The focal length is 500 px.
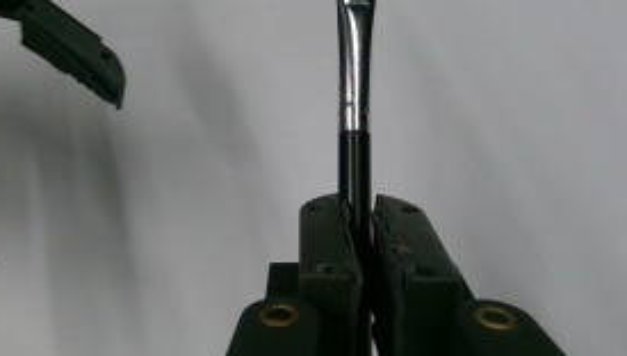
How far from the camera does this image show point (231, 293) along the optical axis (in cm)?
20.9

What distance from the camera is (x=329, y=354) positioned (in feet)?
0.240

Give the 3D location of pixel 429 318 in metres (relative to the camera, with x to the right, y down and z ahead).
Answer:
(0.017, 0.020, 0.071)

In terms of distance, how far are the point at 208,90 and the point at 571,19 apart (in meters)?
0.187

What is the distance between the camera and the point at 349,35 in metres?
0.099

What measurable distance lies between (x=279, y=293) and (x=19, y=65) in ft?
0.937

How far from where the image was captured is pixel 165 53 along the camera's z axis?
0.919 ft

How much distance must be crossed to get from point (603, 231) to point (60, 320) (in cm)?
23.2

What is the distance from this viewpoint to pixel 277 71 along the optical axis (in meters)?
0.263

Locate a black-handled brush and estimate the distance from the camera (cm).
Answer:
[352, 71], 9.7 cm

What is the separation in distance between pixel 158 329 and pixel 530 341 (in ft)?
0.581

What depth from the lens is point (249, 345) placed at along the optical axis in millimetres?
62

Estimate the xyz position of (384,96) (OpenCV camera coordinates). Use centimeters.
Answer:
(3.5, -3.9, 24.5)

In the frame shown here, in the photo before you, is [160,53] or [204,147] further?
[160,53]

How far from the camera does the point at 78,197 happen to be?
0.243m

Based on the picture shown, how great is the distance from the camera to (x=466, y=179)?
218 mm

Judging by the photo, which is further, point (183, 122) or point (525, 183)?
point (183, 122)

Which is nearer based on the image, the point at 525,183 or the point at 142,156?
the point at 525,183
